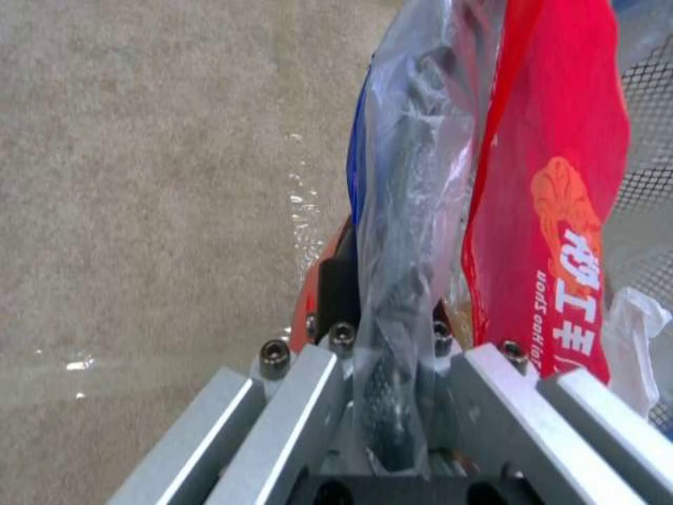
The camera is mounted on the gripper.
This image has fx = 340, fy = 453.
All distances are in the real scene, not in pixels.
Q1. Please give distance of point (x=261, y=164) from point (x=55, y=374). Roughly is fine.
A1. 0.32 m.

Q2. In the actual world, point (x=97, y=68) is how far from point (x=208, y=68)? Roughly is fine.
A2. 0.16 m.

Q3. distance camera point (x=261, y=164)
Roughly is fine.
A3. 0.52 m.

Q4. How far do you reckon point (x=77, y=175) is from point (x=57, y=123)? Roughly is fine.
A4. 0.07 m.

